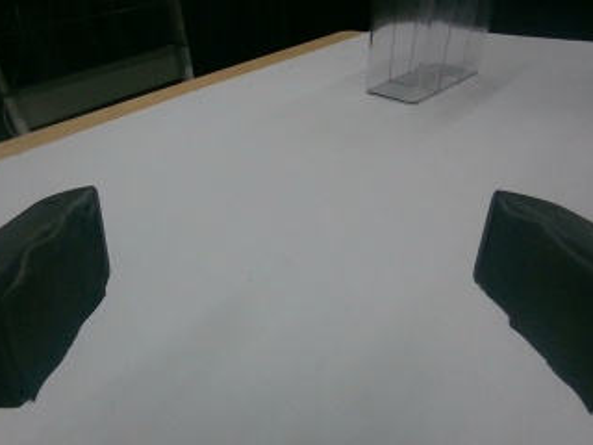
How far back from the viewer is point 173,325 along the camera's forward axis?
190 mm

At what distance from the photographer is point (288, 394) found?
0.161 m

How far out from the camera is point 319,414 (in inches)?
6.08

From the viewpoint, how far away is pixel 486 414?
0.155m

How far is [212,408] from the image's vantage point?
156mm

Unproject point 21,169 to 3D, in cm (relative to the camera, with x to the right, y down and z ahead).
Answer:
(-23.3, -4.5, 32.1)

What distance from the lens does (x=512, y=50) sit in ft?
1.744

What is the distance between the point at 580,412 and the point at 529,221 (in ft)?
0.388

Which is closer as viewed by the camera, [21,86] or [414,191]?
[414,191]

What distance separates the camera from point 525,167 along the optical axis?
30.0 centimetres

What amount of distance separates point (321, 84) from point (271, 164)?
0.640ft

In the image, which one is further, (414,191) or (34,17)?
(34,17)

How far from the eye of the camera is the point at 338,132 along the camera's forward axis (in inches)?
14.15

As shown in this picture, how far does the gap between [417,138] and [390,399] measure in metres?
0.240

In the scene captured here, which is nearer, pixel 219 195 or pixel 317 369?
pixel 317 369

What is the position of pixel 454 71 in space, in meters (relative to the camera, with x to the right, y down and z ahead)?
(0.162, -0.155, 0.426)

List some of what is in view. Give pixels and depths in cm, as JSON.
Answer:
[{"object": "organizer", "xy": [425, 45], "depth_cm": 37.3}]

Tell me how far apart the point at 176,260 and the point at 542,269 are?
0.188 m
